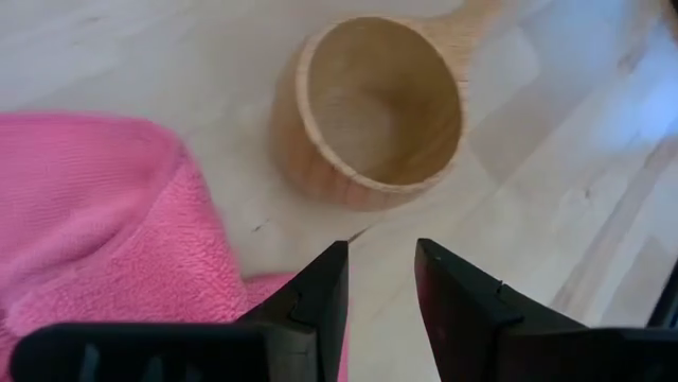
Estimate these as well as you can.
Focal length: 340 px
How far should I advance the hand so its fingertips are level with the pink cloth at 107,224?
About 3.2 cm.
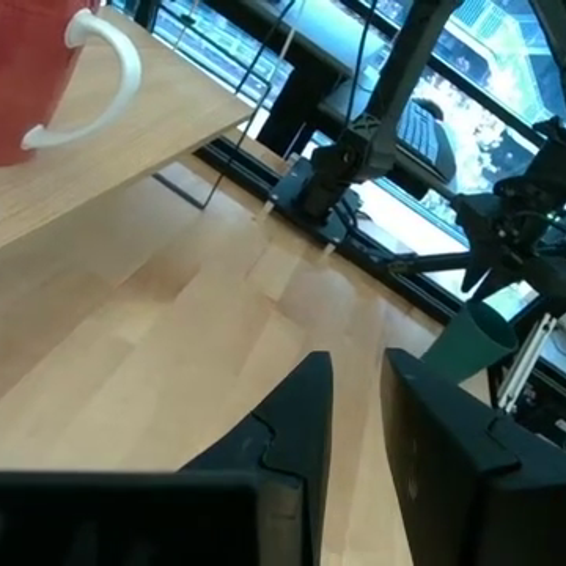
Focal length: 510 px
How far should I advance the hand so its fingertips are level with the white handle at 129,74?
About 17.5 cm.
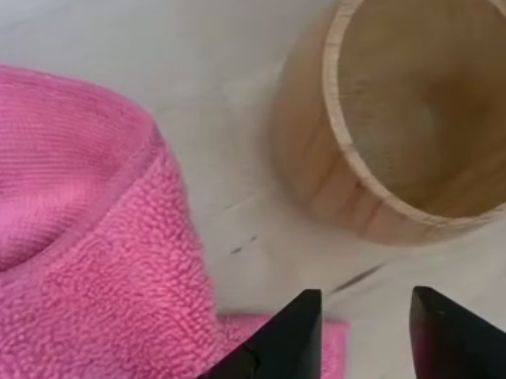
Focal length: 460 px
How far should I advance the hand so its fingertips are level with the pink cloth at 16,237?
About 2.5 cm.
